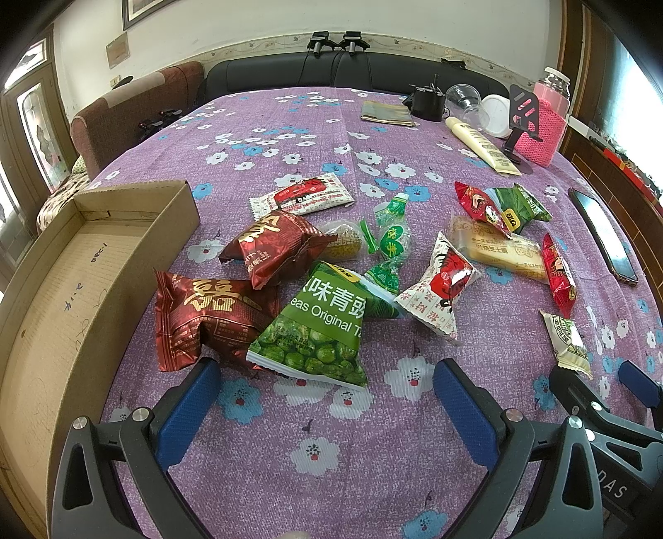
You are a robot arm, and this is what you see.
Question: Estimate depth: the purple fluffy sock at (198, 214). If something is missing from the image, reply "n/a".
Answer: n/a

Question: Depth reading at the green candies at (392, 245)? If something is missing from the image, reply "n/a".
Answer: Approx. 0.137 m

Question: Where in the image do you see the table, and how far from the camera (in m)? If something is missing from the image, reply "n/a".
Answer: (289, 124), 0.301 m

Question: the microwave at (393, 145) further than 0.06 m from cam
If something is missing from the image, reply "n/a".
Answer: n/a

